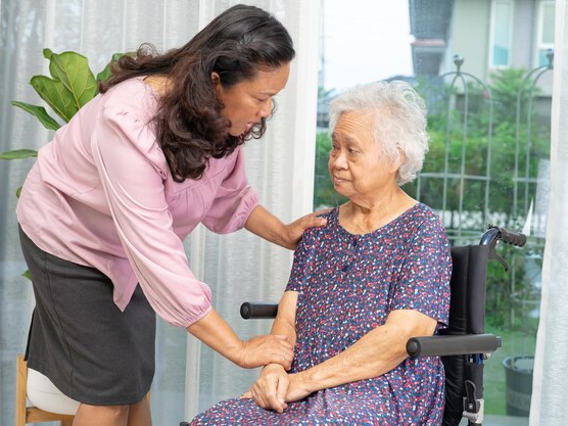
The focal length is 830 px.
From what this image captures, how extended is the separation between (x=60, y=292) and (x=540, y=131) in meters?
1.91

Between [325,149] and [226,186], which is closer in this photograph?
[226,186]

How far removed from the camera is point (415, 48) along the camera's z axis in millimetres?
3136

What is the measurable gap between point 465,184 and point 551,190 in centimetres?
40

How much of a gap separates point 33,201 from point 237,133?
54 centimetres

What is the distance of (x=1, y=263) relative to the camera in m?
3.10

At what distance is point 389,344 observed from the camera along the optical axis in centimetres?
195

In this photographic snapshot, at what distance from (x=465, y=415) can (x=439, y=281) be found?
1.12ft

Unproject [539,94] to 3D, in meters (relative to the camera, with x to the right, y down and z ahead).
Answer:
(0.96, -0.44, 3.09)

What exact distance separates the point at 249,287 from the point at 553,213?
109 cm

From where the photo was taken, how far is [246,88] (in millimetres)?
1778

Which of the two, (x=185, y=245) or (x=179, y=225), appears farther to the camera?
(x=185, y=245)

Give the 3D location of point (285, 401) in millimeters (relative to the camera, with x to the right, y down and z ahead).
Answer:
(4, 453, 1985)

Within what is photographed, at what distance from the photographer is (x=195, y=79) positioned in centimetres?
175

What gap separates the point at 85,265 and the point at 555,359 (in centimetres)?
169

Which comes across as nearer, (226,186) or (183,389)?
(226,186)

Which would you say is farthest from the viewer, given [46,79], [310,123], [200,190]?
[310,123]

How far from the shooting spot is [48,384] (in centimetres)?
232

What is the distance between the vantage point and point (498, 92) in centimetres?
313

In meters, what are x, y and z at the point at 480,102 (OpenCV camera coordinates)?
(0.74, -0.42, 3.13)

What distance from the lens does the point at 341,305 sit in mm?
2100

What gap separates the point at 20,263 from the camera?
311cm

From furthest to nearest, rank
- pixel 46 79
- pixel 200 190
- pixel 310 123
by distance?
1. pixel 310 123
2. pixel 46 79
3. pixel 200 190
